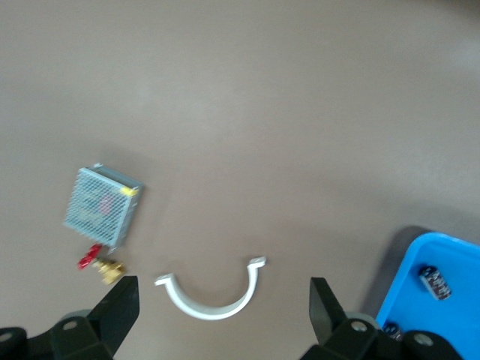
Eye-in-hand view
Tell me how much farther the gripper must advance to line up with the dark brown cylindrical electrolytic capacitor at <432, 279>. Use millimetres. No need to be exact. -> 278
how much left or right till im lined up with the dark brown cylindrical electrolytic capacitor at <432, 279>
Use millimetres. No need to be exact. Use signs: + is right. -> 307
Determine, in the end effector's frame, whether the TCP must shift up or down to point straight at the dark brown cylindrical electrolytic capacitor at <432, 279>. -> down
